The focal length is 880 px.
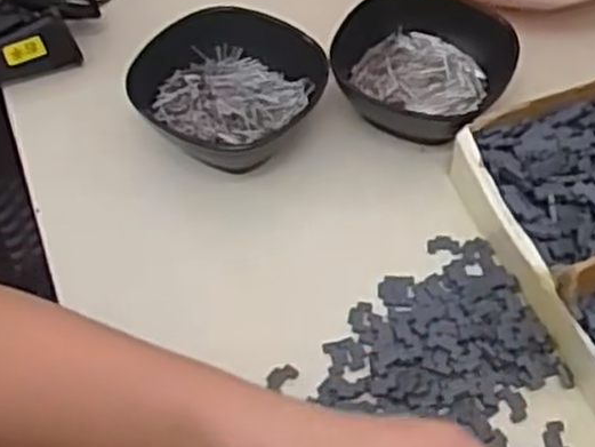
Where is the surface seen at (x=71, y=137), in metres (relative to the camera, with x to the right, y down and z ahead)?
(-0.142, -0.054, 0.560)

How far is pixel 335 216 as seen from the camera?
505 mm

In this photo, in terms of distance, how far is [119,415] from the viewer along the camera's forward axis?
35.4cm

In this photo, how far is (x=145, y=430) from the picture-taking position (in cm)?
35.1

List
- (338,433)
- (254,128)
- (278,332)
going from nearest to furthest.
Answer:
(338,433) < (278,332) < (254,128)

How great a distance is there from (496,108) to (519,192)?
53 mm

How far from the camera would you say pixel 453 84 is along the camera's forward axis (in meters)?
0.543

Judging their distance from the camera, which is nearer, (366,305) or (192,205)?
(366,305)

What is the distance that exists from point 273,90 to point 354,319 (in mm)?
156

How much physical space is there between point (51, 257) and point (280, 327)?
0.462ft

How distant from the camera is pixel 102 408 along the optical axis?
0.357m

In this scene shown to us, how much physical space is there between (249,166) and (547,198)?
173mm

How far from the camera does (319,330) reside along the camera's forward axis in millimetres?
464

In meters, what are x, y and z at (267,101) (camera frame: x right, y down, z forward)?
(-0.018, -0.074, 0.529)

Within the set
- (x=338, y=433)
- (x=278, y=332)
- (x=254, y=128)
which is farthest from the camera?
(x=254, y=128)

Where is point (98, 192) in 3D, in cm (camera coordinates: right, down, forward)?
(-11.8, -1.9, 52.9)

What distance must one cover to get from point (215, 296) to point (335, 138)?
0.413ft

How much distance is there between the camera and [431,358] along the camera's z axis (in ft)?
1.465

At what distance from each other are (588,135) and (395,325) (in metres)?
0.165

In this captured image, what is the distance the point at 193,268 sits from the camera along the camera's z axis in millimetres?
496

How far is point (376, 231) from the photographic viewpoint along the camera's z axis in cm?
49.7

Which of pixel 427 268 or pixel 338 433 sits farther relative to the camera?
pixel 427 268

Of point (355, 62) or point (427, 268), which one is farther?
point (355, 62)
